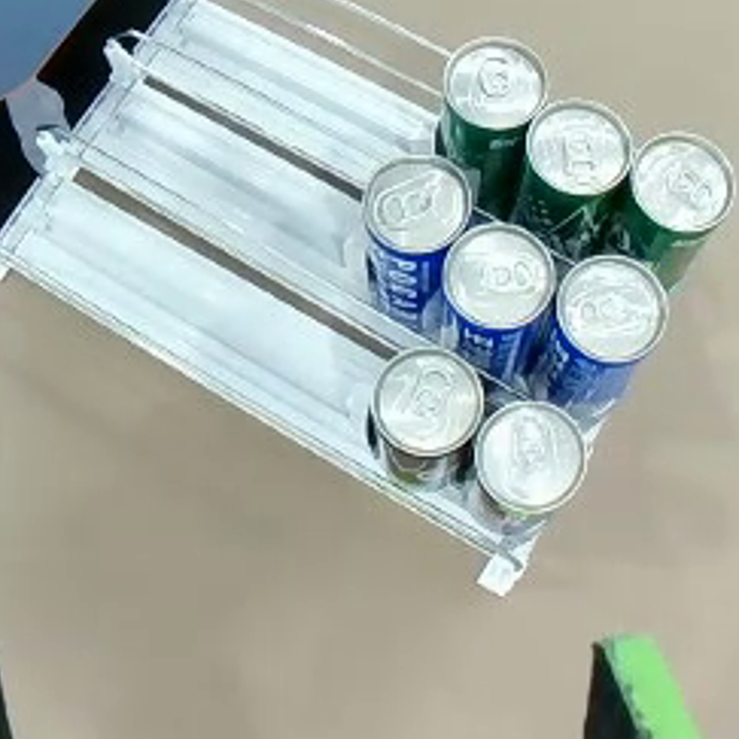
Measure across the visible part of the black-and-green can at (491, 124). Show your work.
Physical size ≈ 4.2 cm
Edges: (443, 110), (525, 134)
Size in the image = √((525 - 443)² + (134 - 110)²) = 85 px
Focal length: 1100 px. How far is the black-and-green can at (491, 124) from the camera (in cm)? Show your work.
Distance from the camera = focal length · physical size / size in the image = 1100 · 4.2 / 85 = 54.4 cm
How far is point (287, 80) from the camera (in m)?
0.687
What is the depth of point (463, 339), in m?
0.523
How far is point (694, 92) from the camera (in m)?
0.664
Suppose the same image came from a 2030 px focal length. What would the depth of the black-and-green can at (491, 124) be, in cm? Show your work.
Distance from the camera = focal length · physical size / size in the image = 2030 · 4.2 / 85 = 100.3 cm
